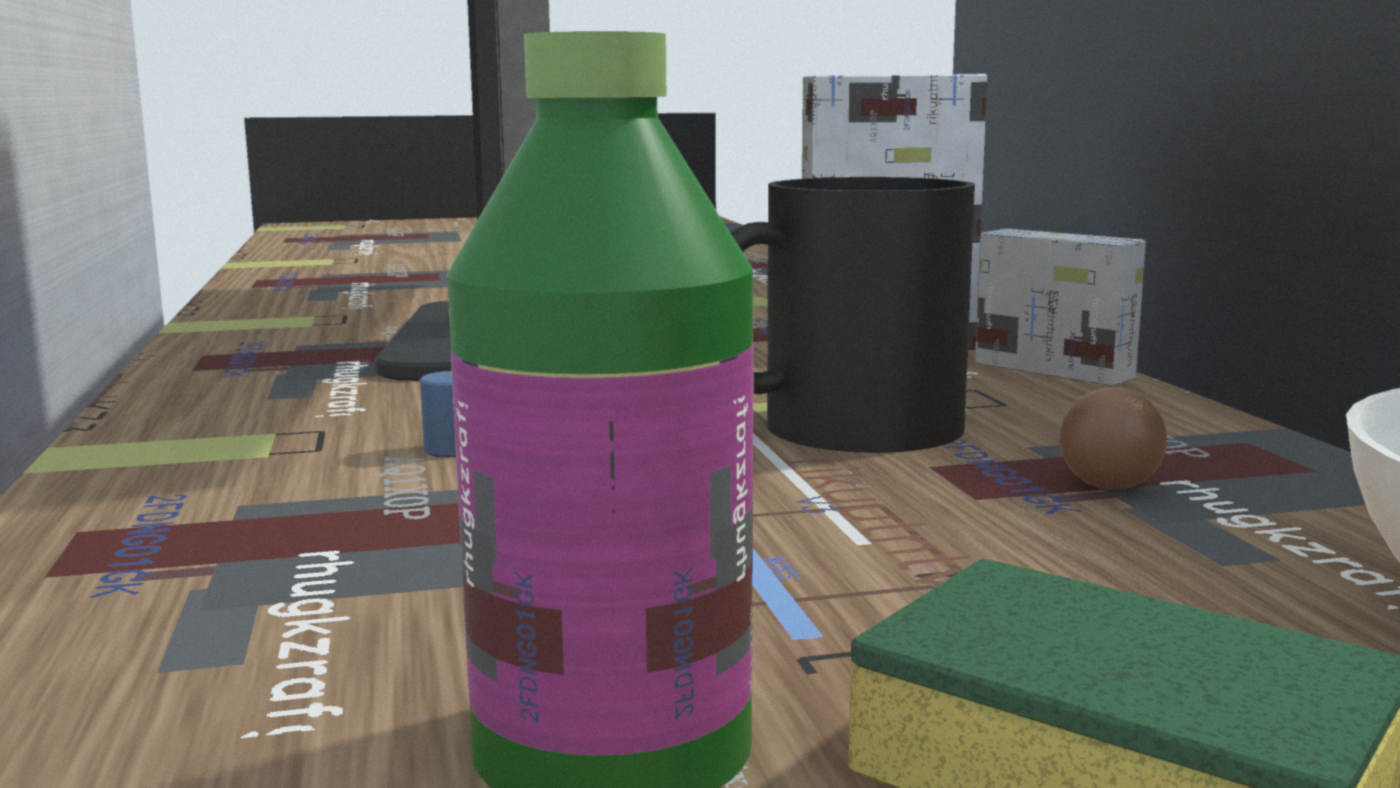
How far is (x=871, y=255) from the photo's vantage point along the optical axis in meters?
0.536

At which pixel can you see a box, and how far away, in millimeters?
[1060,304], 688 millimeters

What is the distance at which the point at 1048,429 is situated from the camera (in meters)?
0.591

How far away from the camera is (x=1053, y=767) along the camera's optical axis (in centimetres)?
26.1

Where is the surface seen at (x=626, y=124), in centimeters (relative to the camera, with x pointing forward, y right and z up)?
(26.5, -1.5, 5.6)

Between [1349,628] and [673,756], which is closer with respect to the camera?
[673,756]

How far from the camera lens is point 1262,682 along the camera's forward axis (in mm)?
265

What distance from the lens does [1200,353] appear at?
4.013 ft

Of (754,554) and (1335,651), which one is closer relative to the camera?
(1335,651)

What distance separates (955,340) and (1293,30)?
69.7cm

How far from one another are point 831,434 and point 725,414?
0.956ft

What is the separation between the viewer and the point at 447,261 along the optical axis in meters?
1.191

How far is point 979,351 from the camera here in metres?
0.730

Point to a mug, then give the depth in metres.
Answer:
(866, 311), 0.541 metres

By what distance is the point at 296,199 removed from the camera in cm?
155.0

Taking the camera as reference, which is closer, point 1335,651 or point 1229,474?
point 1335,651

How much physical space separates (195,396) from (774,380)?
31.1 cm

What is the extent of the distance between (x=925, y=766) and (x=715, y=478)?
0.079 m

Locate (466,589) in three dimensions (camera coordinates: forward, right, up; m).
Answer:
(0.287, -0.052, -0.044)
